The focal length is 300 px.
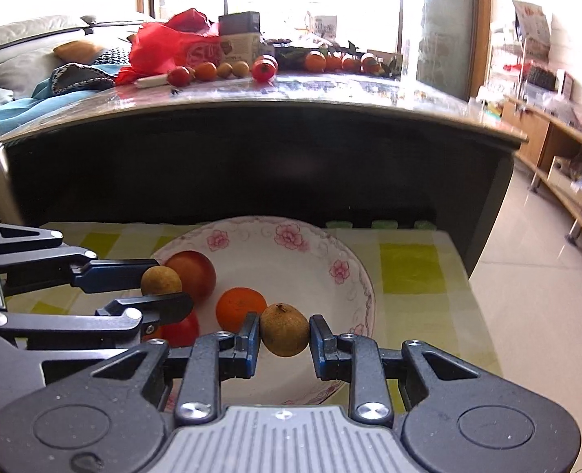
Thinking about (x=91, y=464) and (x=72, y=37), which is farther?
(x=72, y=37)

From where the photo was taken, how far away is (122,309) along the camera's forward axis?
0.12 meters

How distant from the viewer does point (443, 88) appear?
2.21 meters

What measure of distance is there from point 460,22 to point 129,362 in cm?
295.1

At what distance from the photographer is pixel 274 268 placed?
0.805 ft

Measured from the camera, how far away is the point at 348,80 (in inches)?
14.78

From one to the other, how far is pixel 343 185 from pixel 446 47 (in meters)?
2.66

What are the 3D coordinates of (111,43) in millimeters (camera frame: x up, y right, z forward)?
(864, -775, 959)

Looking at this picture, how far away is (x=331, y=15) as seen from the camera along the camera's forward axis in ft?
3.17

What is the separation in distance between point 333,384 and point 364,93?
0.842 feet

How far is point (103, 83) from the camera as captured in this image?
21.87 inches

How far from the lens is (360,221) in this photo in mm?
298

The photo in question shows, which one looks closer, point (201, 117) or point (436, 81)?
point (201, 117)

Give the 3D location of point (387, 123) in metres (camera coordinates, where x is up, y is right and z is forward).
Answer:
(0.093, 0.079, 0.228)

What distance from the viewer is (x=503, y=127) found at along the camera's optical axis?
0.718 feet

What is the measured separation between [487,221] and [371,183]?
0.14m

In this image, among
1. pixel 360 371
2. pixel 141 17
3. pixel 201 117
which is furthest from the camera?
pixel 141 17

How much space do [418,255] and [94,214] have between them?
1.200 feet

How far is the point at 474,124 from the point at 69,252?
0.30 m

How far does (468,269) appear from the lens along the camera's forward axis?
1.023 feet

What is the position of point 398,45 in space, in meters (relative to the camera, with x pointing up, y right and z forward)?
(1.575, 0.888, 2.030)

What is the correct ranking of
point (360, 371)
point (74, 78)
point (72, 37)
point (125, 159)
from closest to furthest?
point (360, 371) < point (125, 159) < point (74, 78) < point (72, 37)

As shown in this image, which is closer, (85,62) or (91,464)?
(91,464)
